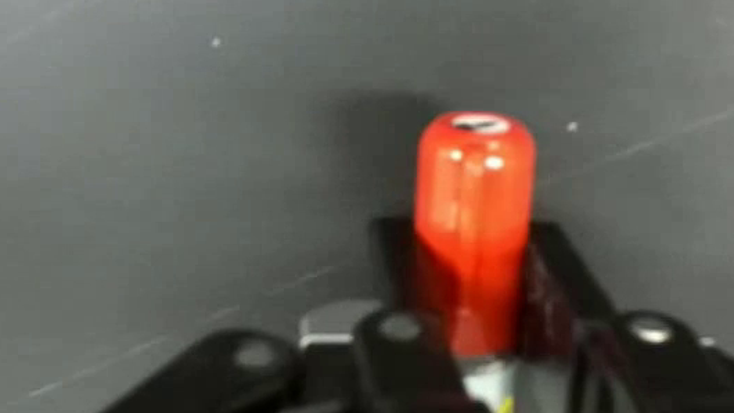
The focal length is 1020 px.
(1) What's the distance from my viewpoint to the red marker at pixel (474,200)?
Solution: About 155 millimeters.
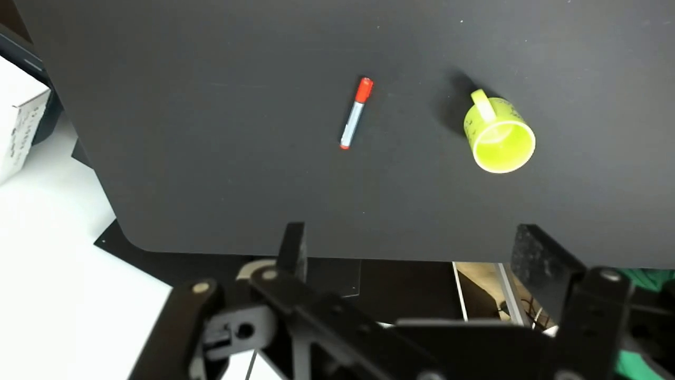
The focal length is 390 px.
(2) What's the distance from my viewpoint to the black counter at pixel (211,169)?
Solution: About 767 millimeters.
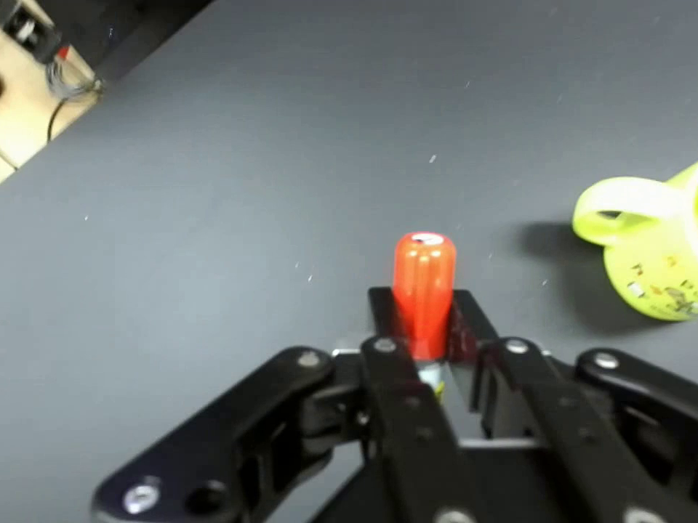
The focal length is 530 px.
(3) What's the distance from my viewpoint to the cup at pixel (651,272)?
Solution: About 309 millimeters.
